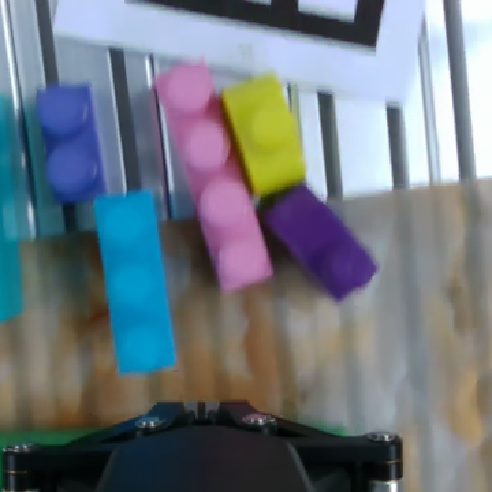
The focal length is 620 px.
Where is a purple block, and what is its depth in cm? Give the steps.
Pixel: (324, 246)
Edge pixels: (299, 263), (343, 224)
Size in pixels = sqrt((343 - 299)**2 + (263 - 224)**2) = 59 px
Physical size ~ 3.2 cm
Distance = focal length * physical size / size in pixels = 620 * 3.2 / 59 = 33.6 cm
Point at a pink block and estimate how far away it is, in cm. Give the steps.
Pixel: (187, 93)
Edge pixels: (178, 68), (249, 284)
Size in pixels = sqrt((249 - 178)**2 + (284 - 68)**2) = 227 px
Physical size ~ 12.4 cm
Distance = focal length * physical size / size in pixels = 620 * 12.4 / 227 = 33.9 cm
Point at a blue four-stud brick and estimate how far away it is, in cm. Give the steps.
Pixel: (126, 219)
Edge pixels: (123, 197), (149, 373)
Size in pixels = sqrt((149 - 123)**2 + (373 - 197)**2) = 178 px
Physical size ~ 9.3 cm
Distance = focal length * physical size / size in pixels = 620 * 9.3 / 178 = 32.4 cm
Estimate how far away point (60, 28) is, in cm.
36.2
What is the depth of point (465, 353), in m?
0.38
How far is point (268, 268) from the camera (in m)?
0.35
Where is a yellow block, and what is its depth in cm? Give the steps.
Pixel: (257, 108)
Edge pixels: (249, 80), (283, 188)
Size in pixels = sqrt((283 - 249)**2 + (188 - 80)**2) = 113 px
Physical size ~ 6.2 cm
Distance = focal length * physical size / size in pixels = 620 * 6.2 / 113 = 34.0 cm
